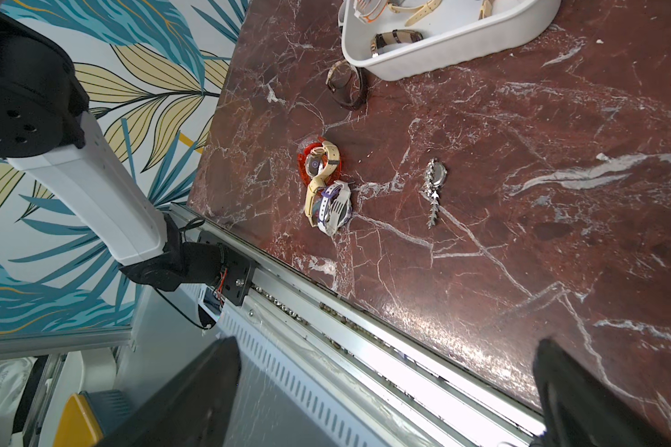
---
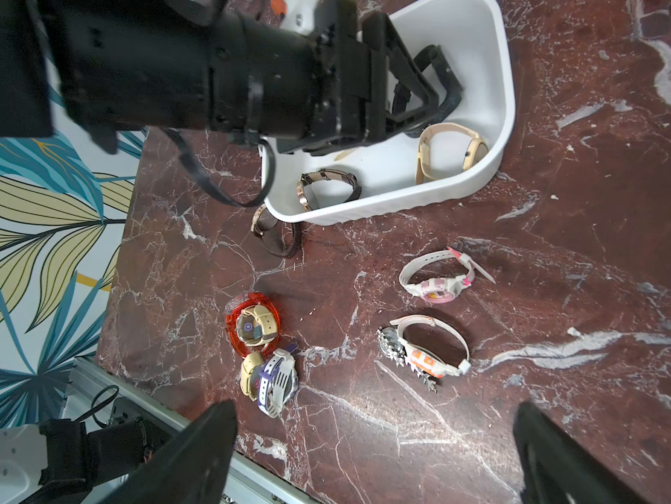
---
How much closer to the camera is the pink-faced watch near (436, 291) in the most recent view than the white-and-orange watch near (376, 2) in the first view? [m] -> 0.136 metres.
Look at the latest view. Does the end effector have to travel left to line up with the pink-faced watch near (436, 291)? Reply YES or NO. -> NO.
